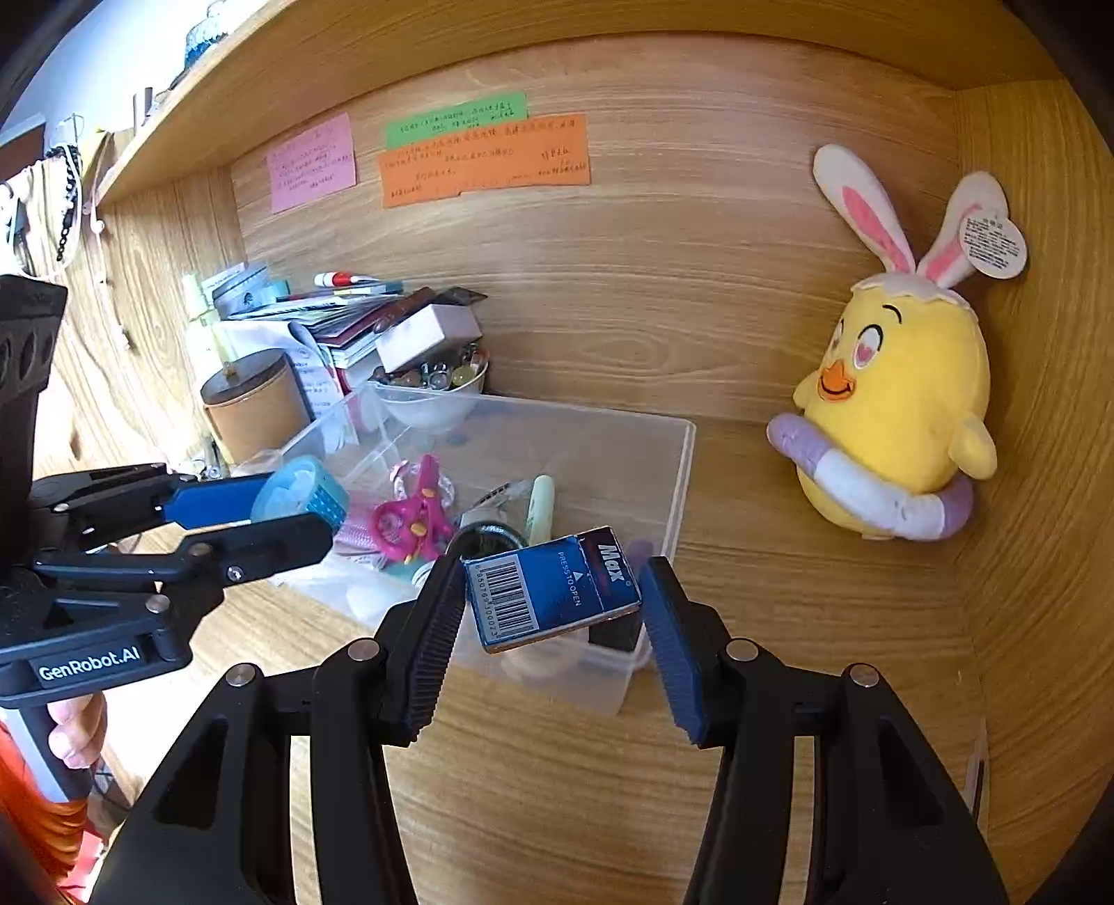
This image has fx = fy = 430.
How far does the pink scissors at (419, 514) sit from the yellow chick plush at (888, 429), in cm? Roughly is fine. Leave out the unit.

29

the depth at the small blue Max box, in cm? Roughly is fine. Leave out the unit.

12

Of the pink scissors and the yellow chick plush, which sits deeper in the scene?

pink scissors

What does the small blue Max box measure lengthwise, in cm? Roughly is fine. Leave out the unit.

5

